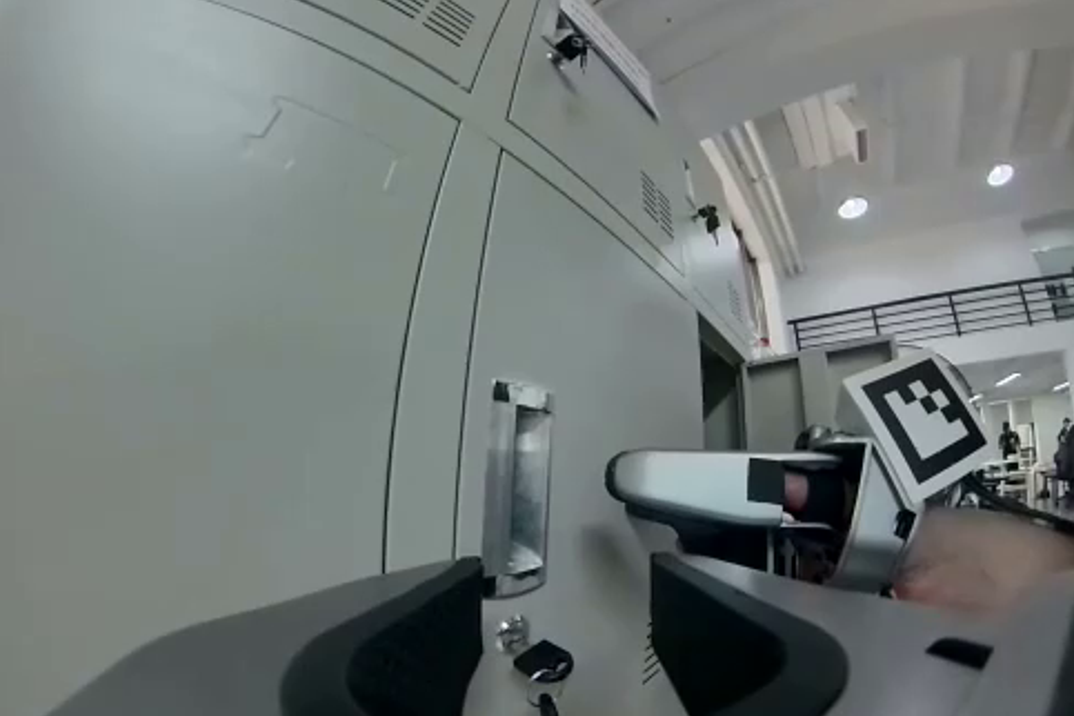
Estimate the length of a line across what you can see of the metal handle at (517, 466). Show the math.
Actual span ≈ 10.7 cm
Endpoints: (513, 595), (520, 386)
Span in the image = √((520 - 513)² + (595 - 386)²) = 209 px
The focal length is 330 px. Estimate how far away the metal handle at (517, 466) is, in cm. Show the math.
Depth = focal length · actual span / span in the image = 330 · 10.7 / 209 = 16.9 cm
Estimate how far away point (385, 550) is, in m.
0.112
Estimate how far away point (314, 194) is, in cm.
10.3
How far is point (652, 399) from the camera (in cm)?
27.7
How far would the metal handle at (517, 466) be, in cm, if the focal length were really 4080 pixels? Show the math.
Depth = focal length · actual span / span in the image = 4080 · 10.7 / 209 = 208.9 cm
